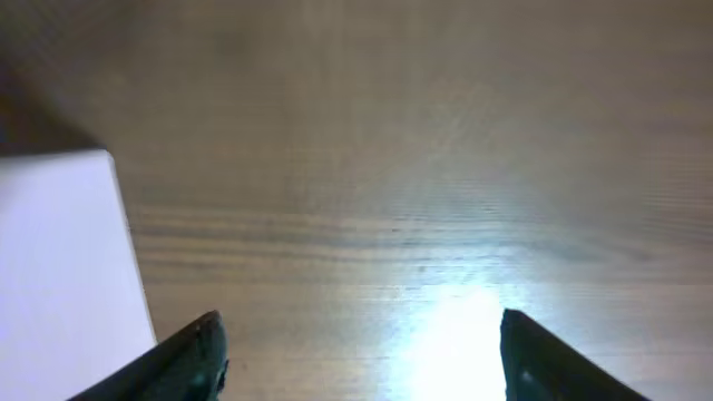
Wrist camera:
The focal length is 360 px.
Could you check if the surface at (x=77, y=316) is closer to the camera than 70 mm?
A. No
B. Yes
A.
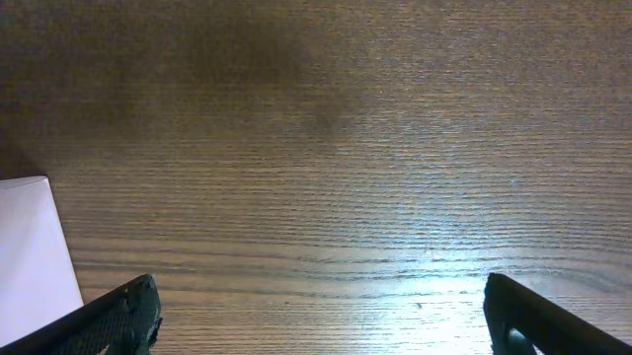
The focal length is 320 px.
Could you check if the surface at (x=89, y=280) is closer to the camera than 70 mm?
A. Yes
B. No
B.
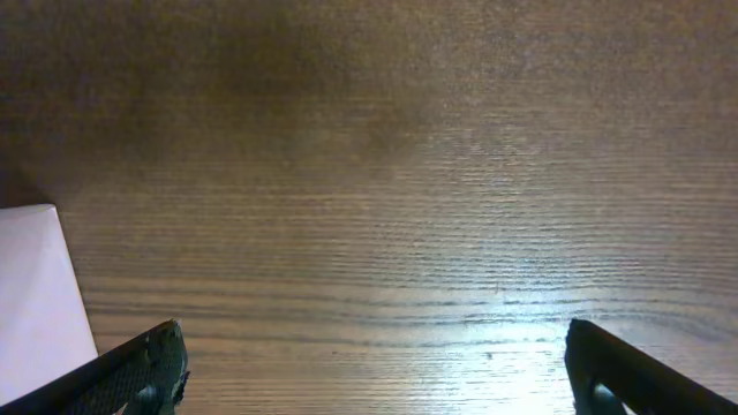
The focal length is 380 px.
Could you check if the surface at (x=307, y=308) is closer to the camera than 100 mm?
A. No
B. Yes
A.
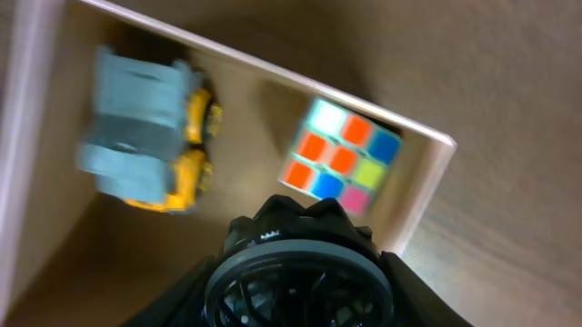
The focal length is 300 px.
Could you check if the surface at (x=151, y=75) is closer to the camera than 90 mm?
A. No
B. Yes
A.
